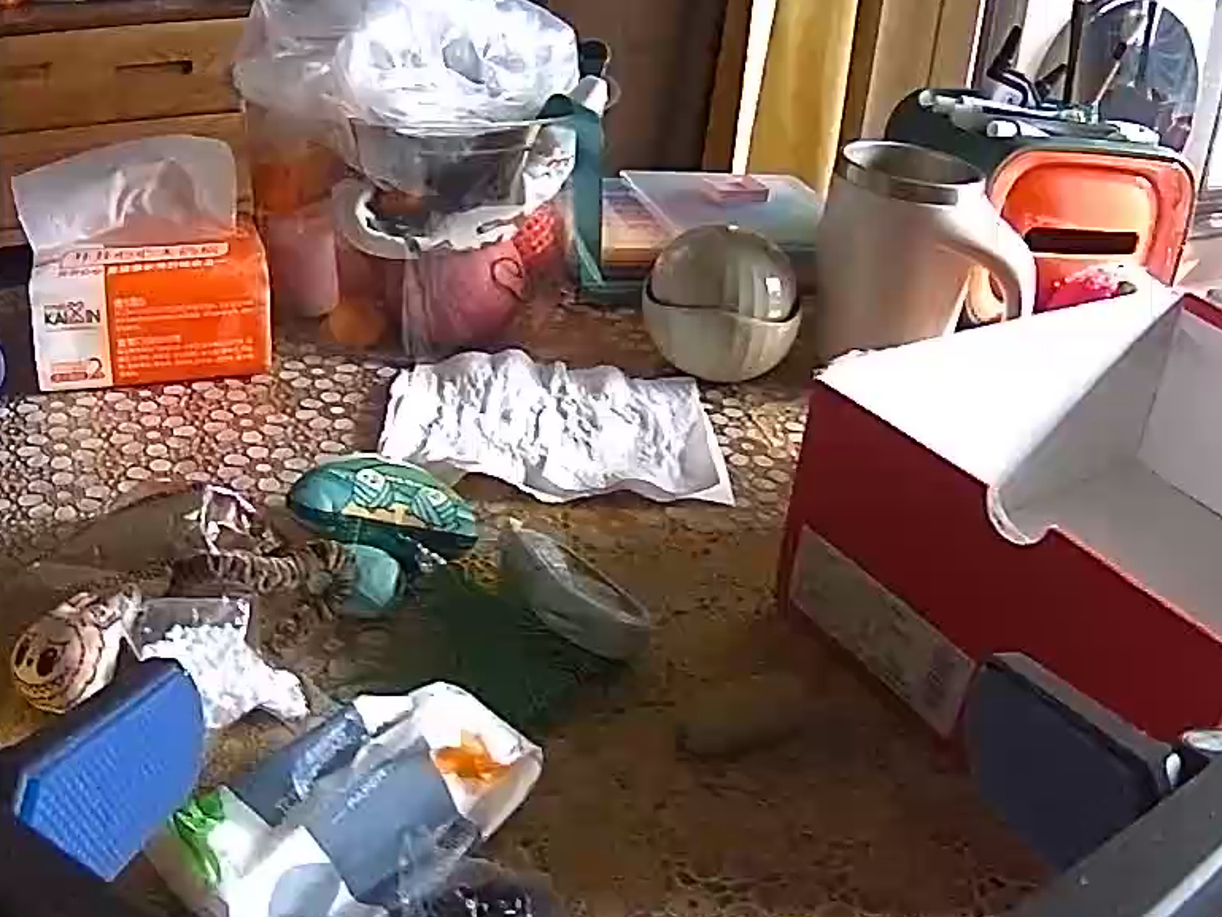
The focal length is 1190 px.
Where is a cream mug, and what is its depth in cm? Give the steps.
Position in the image: (903, 224)
Edge pixels: (818, 254), (1000, 220)
Apparent size = sqrt((1000 - 818)^2 + (254 - 220)^2) = 185 px
Physical size: about 10.6 cm
Distance = focal length * physical size / apparent size = 1190 * 10.6 / 185 = 68.2 cm
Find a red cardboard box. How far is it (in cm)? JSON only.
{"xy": [1124, 490], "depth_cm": 59.1}
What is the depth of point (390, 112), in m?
0.57
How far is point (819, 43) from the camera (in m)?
1.75
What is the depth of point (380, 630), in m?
0.46
